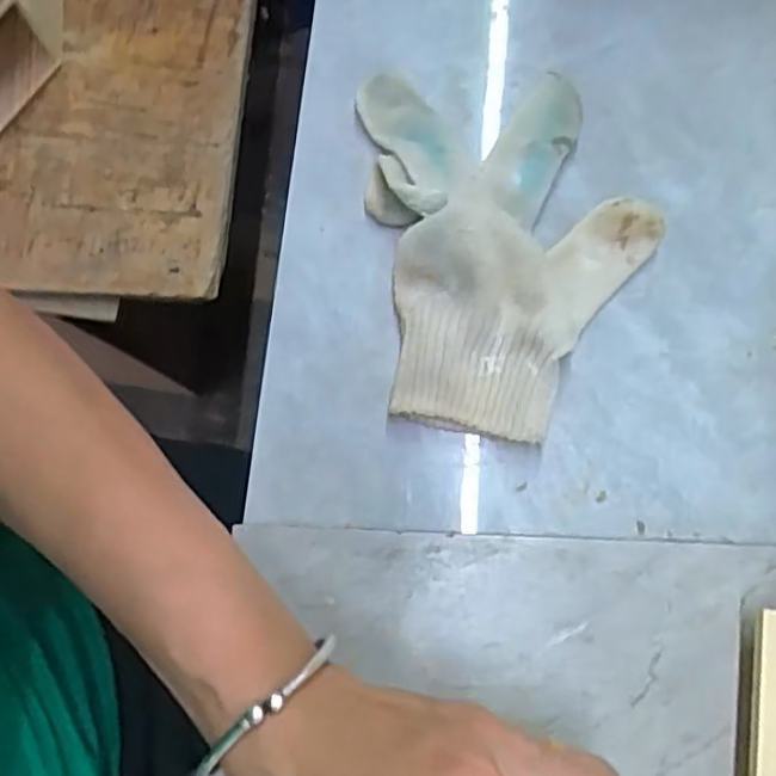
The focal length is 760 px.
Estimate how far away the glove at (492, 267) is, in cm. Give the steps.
Edge pixels: (542, 80), (540, 443)
Actual size ≈ 15.5 cm
Apparent size = √((542 − 540)² + (443 − 80)²) = 363 px
Distance = focal length × actual size ÷ apparent size = 760 × 15.5 ÷ 363 = 32.5 cm
